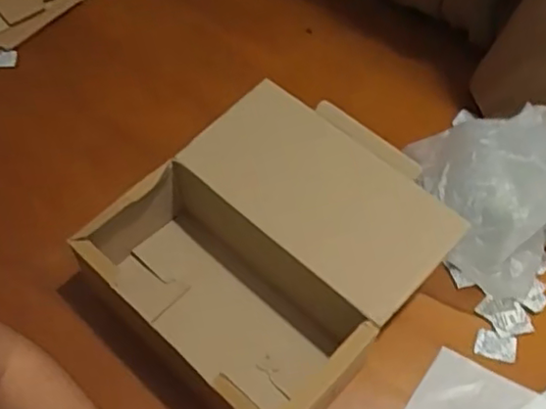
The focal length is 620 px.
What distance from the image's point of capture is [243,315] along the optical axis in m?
0.625

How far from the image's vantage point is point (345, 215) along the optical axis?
2.102 ft

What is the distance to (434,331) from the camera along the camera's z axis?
24.85 inches

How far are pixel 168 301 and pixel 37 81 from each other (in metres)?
0.377

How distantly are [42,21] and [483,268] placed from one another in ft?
2.162

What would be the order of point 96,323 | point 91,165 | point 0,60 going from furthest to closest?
1. point 0,60
2. point 91,165
3. point 96,323

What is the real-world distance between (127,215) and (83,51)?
0.332 meters

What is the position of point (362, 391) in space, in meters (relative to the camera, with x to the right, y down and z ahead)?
(0.087, 0.183, 0.588)

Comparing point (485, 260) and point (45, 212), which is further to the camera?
point (45, 212)

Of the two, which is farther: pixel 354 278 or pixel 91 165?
pixel 91 165

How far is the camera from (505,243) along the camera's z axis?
1.931 feet

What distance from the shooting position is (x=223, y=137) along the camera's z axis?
0.657m

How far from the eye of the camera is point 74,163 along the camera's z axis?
0.745 m

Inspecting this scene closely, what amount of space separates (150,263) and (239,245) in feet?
0.349

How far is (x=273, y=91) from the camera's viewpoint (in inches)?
26.36

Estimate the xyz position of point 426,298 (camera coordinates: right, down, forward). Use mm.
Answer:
(164, 102, 655)

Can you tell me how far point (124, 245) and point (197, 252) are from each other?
0.078 m

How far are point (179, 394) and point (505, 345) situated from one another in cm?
33.2

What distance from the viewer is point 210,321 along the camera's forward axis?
0.627 metres

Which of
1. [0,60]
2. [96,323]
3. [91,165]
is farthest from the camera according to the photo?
[0,60]

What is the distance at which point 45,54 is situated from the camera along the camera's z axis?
85.0cm

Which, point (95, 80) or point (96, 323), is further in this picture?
point (95, 80)

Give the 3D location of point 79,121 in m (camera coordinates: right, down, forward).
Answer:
(-0.243, -0.103, 0.787)
